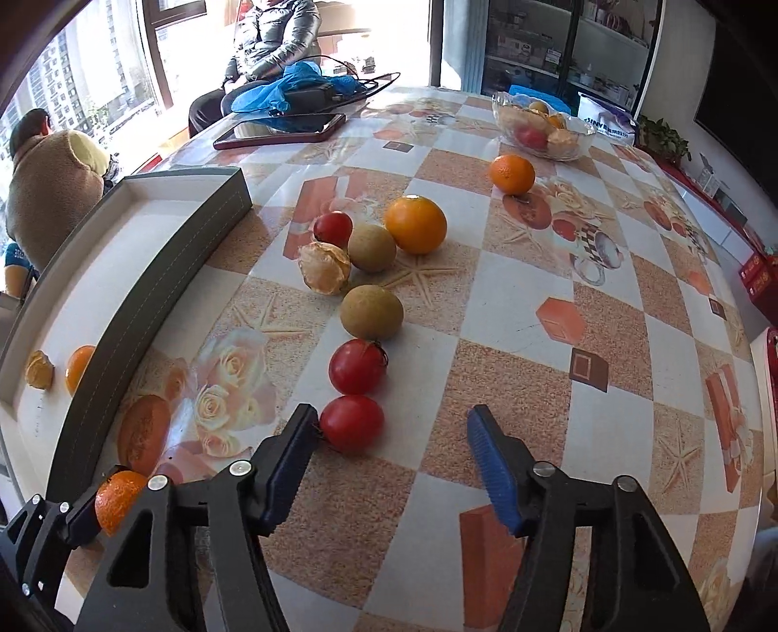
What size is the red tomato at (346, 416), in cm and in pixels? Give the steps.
Actual size ≈ 2.2 cm
Opposite edges: (331, 401), (372, 442)
Size in the image = √((372 − 331)² + (442 − 401)²) = 58 px
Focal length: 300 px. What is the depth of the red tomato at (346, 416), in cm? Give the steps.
Depth = focal length × actual size ÷ size in the image = 300 × 2.2 ÷ 58 = 11.4 cm
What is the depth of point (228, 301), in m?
0.154
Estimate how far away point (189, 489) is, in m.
0.062
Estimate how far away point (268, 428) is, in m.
0.119
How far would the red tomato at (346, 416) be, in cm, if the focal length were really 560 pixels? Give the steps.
Depth = focal length × actual size ÷ size in the image = 560 × 2.2 ÷ 58 = 21.2 cm
